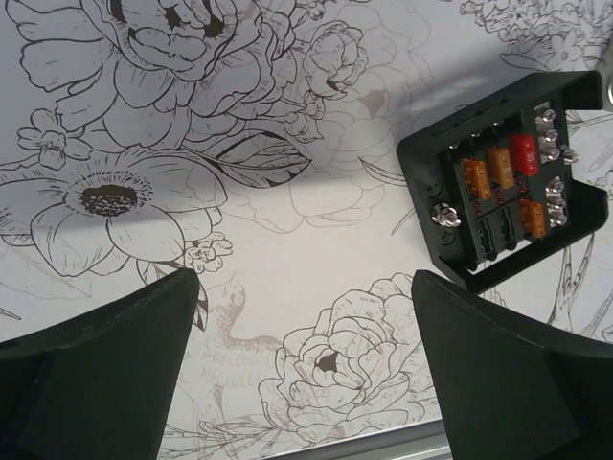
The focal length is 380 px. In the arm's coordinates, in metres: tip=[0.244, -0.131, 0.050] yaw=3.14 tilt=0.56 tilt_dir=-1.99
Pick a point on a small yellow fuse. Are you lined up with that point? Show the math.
Small yellow fuse: pixel (501, 168)
Spot straight below the gripper: (272, 234)
Error right in the picture ≈ 0.100 m
Error up in the picture ≈ 0.036 m
Picture right, in the arm's axes = (cos(yaw), sin(yaw)) = (cos(3.14), sin(3.14)) = (-1.000, 0.002)
Picture up, in the arm's axes = (-sin(yaw), cos(yaw)) = (-0.002, -1.000)
Move = error right * picture right + error up * picture up = 0.100 * (-1.000, 0.002) + 0.036 * (-0.002, -1.000) = (-0.100, -0.036) m
New position = tip + move = (0.244, -0.131) + (-0.100, -0.036) = (0.144, -0.167) m
Distance to move = sqrt((-0.100)^2 + (-0.036)^2) = 0.106 m
Lined up (within 0.02 m)? 0.106 >= 0.02, so no
